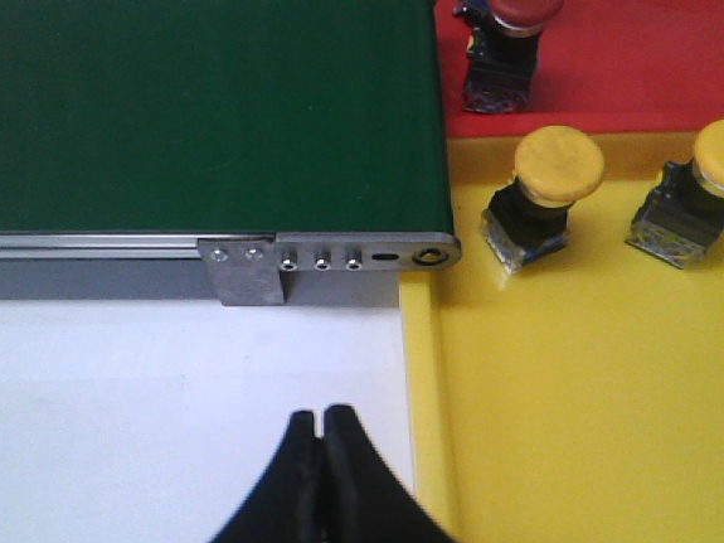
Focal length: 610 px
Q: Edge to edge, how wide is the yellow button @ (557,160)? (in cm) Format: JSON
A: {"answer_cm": 3.7}
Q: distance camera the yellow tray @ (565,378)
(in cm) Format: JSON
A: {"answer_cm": 30.3}
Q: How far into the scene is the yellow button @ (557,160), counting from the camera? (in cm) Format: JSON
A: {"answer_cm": 26.6}
